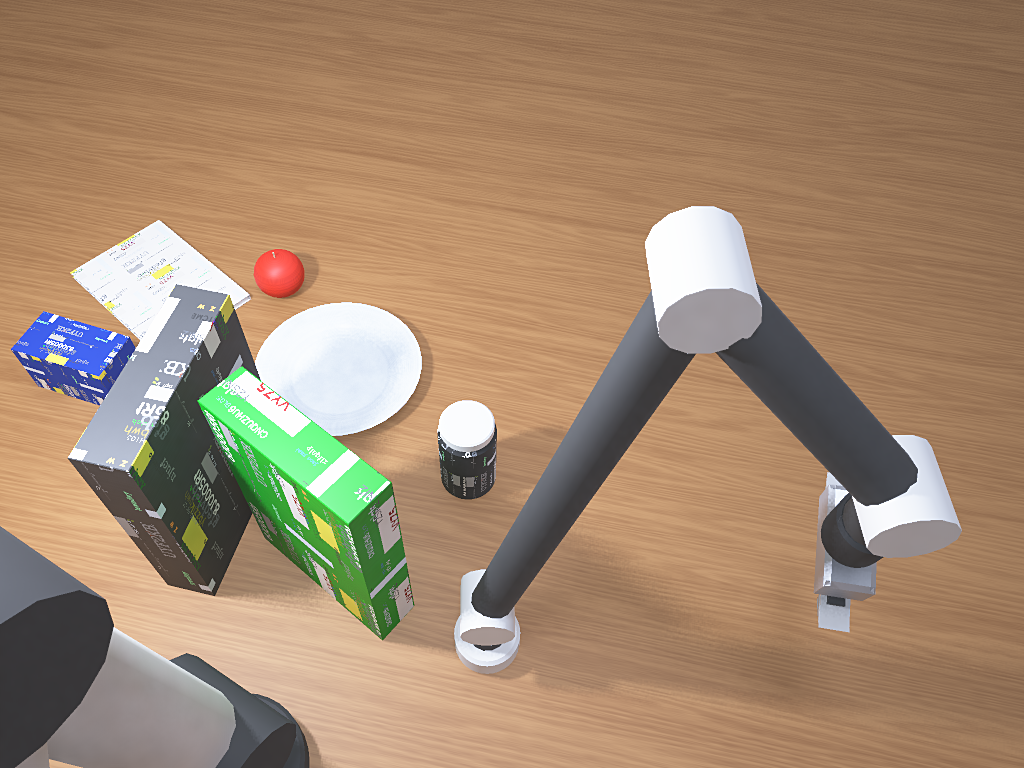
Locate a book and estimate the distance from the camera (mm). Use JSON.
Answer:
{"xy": [150, 276], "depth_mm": 1232}

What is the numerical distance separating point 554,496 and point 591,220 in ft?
2.610

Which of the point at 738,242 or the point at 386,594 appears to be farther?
the point at 386,594

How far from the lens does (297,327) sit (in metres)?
1.175

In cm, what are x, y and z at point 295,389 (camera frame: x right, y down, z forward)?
(-29.1, 0.7, 113.0)

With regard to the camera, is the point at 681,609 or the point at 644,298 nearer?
the point at 681,609

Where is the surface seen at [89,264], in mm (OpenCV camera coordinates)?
(-624, -177, 1242)

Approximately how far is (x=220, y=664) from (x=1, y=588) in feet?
1.928

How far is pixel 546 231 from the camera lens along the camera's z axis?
1.324 m

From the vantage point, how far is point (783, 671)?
3.060ft

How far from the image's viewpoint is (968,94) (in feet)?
5.128

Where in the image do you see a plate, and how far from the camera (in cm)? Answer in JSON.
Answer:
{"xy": [342, 365], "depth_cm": 115.6}

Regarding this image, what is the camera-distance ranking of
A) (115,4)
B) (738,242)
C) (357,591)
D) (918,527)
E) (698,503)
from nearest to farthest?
(738,242), (918,527), (357,591), (698,503), (115,4)

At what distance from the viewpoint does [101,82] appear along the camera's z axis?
151.3 centimetres

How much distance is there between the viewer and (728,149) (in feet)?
4.764

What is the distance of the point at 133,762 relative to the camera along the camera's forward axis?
57.5 cm

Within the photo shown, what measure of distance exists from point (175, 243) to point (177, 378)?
0.561 meters

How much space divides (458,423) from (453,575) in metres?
0.182

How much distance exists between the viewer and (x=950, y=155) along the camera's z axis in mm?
1459
